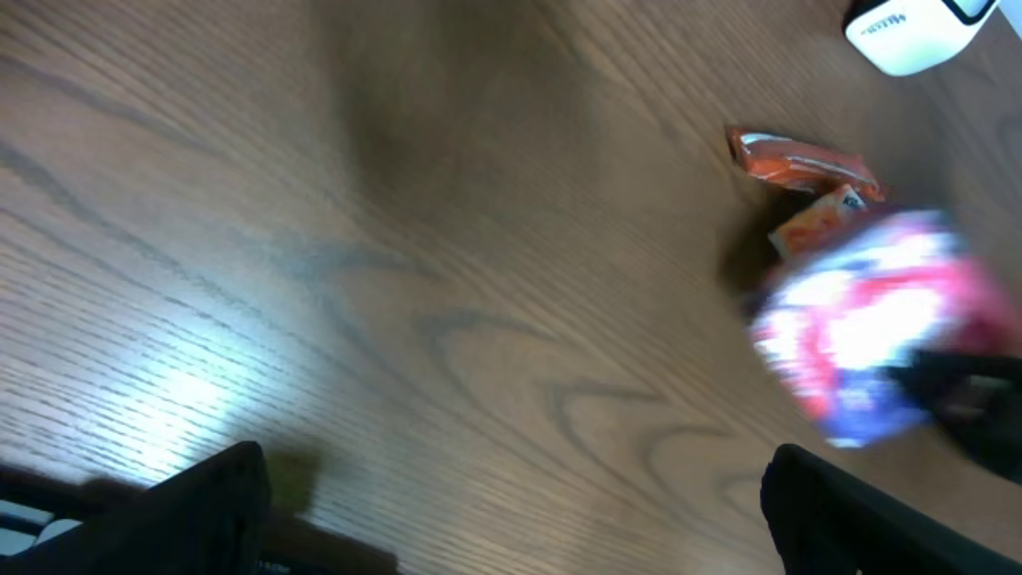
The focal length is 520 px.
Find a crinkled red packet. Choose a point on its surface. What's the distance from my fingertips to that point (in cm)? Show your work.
Where the fingertips would meet: at (509, 472), depth ≈ 9.5 cm
Crinkled red packet: at (786, 162), depth ≈ 41.1 cm
Forward = object depth − fingertip depth = 41.1 − 9.5 = 31.6 cm
Right of the fingertips ≈ 21.8 cm
Down from the fingertips ≈ -13.5 cm
Straight-line distance = √(forward² + right² + down²) = √(31.6² + 21.8² + (-13.5)²) = 40.7 cm
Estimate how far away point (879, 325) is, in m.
0.35
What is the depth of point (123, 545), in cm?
6.2
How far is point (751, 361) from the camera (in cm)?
46.1
